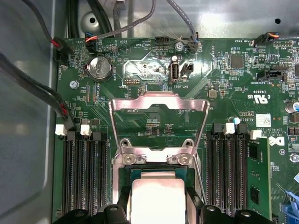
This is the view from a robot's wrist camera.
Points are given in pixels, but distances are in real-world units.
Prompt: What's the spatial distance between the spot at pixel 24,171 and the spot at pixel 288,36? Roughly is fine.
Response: 10 inches

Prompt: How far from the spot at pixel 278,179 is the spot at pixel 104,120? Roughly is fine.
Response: 6 inches

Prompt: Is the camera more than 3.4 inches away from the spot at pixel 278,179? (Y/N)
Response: Y

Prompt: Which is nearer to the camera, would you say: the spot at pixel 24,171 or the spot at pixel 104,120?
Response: the spot at pixel 24,171

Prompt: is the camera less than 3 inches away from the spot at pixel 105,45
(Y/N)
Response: N

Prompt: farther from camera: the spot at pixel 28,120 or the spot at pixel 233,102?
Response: the spot at pixel 233,102

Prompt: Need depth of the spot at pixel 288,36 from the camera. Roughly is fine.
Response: 7 inches

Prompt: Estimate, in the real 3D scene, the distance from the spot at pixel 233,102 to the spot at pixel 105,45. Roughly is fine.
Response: 5 inches

